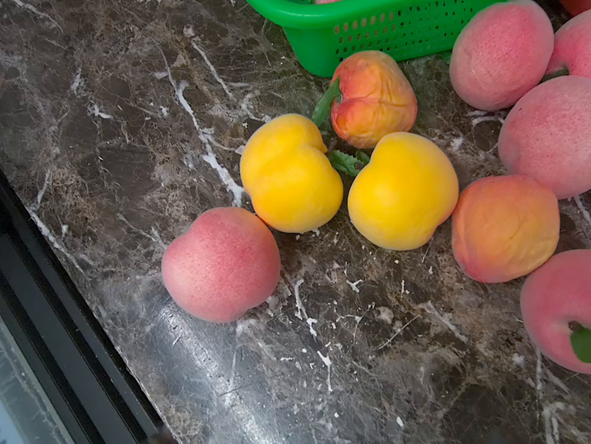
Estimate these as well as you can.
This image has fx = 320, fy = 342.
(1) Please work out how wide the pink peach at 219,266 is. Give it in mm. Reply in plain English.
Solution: Close to 80mm.
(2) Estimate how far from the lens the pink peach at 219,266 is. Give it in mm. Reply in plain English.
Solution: Maybe 216mm.
